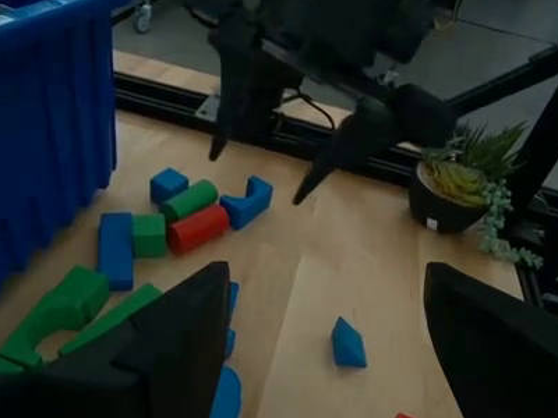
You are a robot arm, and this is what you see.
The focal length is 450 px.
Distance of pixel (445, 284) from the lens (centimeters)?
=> It's 9.4 cm away.
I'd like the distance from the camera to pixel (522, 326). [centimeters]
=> Roughly 7.2 cm.
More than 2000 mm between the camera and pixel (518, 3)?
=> Yes.
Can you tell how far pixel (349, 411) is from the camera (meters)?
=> Around 0.354 m.
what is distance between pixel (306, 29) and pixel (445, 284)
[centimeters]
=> About 17.4 cm apart.
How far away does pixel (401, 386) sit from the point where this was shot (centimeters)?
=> Around 37.9 cm.
